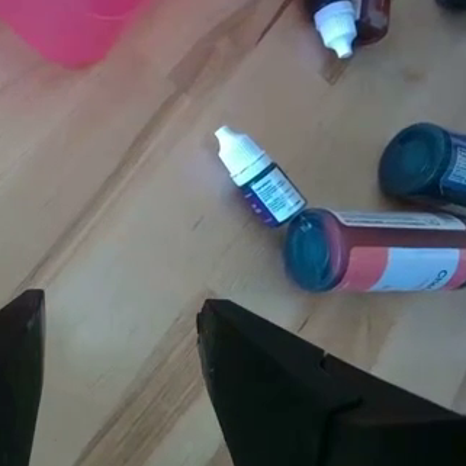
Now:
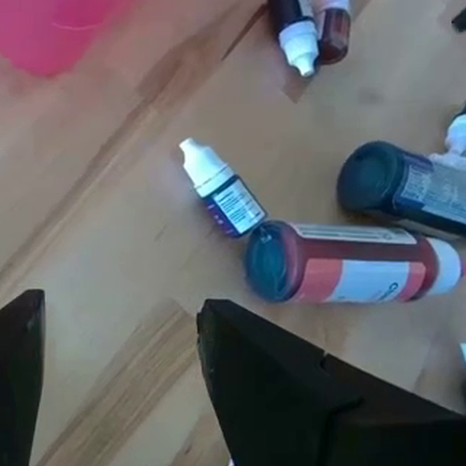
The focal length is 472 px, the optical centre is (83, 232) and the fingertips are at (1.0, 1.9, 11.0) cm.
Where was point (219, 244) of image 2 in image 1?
[258, 234]
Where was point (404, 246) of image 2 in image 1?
[453, 232]
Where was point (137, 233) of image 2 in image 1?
[173, 224]
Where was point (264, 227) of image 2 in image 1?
[305, 215]
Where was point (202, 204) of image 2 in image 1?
[239, 194]
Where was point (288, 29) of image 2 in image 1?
[324, 10]
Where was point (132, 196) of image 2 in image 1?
[167, 187]
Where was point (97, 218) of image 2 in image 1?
[133, 210]
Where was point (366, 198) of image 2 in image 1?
[411, 182]
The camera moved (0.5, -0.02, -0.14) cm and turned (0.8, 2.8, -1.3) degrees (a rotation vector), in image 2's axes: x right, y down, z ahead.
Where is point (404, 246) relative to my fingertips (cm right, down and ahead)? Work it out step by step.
In image 1: (453, 232)
Lens distortion: small, but there's too little parallax to triangulate reliably
Depth by eye ≈ 20.0 cm
Right of the camera ≈ 13.8 cm
Down from the camera ≈ 0.6 cm
From the fingertips = (right, down, depth) − fingertips = (13.8, 0.6, 20.0) − (1.0, 1.9, 11.0) = (12.8, -1.3, 9.0) cm
If I closed now, would that point be between the fingertips? no
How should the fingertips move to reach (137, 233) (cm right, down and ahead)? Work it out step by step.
In image 1: (173, 224)
Lens distortion: small
Without the rotation = (173, 224) rotated by (-0.8, -2.8, 1.3) degrees = (149, 232)
Parallax in x = 149 − 137 = 12 px
Pixels from centre = 149 − 83 = 66 px
Depth = (focal length × move right − pixels from centre × move ahead) / parallax = (472 × 0.5 − 66 × (-0.14)) / 12 = (236 − (-9.24)) / 12 = 245.24 / 12 = 20.4 cm
Right of the camera = (x − centre x) × depth / focal length = (137 − 83) × 20.4 / 472 = 2.3 cm
Down from the camera = (y − centre y) × depth / focal length = (233 − 232) × 20.4 / 472 = 0.0 cm
From the fingertips = (right, down, depth) − fingertips = (2.3, 0.0, 20.4) − (1.0, 1.9, 11.0) = (1.3, -1.9, 9.4) cm
If I closed now, would that point be between the fingertips? no
